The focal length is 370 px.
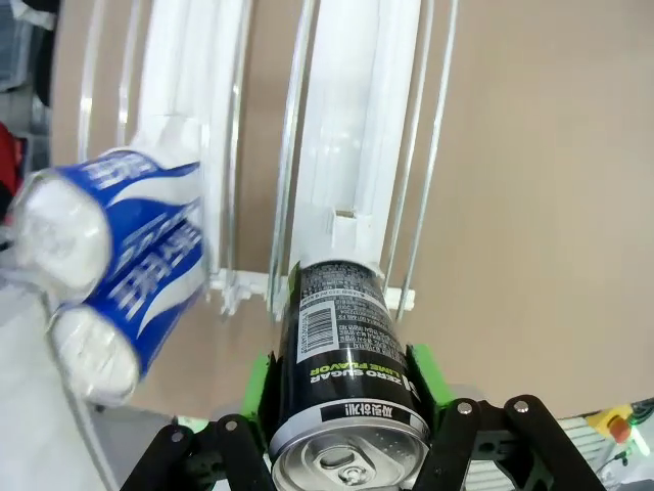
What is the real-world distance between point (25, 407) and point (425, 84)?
5.751 feet

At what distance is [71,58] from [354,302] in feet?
0.92

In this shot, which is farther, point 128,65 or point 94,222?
point 128,65

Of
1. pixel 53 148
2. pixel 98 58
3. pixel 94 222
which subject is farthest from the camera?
pixel 53 148

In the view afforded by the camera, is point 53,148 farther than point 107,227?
Yes

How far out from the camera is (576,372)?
0.32 metres

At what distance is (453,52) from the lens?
0.22 m

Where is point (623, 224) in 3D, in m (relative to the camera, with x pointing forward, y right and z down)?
(0.265, 0.272, -0.025)

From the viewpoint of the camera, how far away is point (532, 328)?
0.30 meters

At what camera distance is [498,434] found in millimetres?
95

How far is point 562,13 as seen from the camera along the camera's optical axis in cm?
20.5

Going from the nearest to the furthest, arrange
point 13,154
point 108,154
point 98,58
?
1. point 108,154
2. point 98,58
3. point 13,154

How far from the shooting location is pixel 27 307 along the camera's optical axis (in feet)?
3.77

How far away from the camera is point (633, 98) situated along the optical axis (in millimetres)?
225

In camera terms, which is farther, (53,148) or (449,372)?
(449,372)

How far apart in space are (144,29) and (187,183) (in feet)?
0.42

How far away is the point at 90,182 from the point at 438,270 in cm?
23.8

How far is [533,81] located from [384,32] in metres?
0.12

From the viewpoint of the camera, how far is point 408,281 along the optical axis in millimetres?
276

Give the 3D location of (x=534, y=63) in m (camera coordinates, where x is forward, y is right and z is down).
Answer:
(0.221, 0.153, -0.139)

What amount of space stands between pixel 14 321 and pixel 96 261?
1.52m

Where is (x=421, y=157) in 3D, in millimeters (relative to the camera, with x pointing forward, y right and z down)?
(246, 64, -65)

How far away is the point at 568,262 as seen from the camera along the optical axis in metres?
0.28
